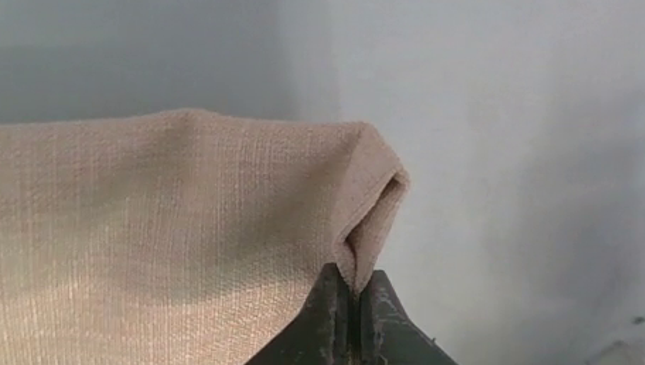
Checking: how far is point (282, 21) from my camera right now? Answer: 15.0 centimeters
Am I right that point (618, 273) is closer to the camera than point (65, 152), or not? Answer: Nope
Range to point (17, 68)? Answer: 13.5 centimeters
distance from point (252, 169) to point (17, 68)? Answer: 5.4 centimeters
